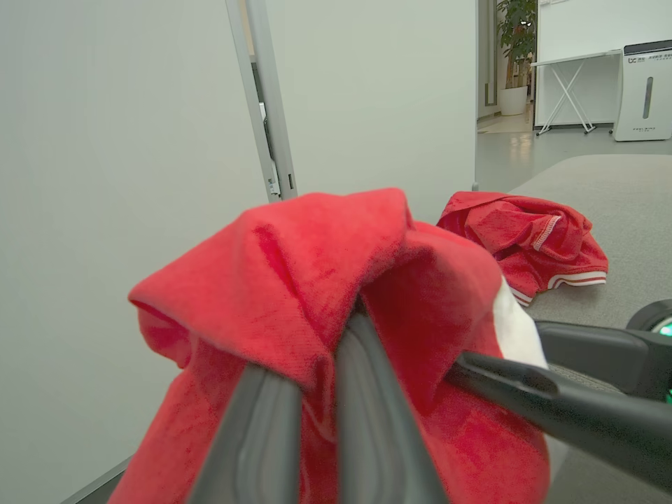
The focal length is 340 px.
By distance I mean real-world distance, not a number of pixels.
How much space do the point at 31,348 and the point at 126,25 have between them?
20.38 inches

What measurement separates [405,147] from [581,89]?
339.0cm

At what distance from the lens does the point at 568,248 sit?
43.0cm

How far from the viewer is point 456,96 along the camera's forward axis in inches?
47.99

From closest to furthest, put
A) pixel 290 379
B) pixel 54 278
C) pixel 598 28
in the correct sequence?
pixel 290 379 → pixel 54 278 → pixel 598 28

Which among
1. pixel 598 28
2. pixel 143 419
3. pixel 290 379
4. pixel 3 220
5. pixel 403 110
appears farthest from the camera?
pixel 598 28

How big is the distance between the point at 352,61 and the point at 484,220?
568 mm

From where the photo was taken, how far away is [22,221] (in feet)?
1.436

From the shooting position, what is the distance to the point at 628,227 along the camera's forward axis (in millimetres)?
584

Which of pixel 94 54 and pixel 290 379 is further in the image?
pixel 94 54

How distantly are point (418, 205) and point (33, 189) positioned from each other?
1.008 m

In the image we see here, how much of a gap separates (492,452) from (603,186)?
2.912 ft

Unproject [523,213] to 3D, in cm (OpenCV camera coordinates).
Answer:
(24.4, -5.0, 46.3)

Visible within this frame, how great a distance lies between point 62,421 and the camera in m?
0.520

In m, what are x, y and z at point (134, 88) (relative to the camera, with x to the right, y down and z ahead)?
(-0.323, -0.263, 0.512)

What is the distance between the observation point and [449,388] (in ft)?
0.361

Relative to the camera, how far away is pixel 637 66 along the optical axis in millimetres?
2546

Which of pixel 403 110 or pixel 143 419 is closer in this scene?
pixel 143 419

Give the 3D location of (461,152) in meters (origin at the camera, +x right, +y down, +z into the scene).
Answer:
(0.471, -0.373, 1.314)

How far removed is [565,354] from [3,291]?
2.077 feet

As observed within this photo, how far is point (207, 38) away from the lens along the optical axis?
0.581 meters

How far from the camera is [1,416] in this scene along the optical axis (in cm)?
45.5

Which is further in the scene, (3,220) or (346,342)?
(3,220)
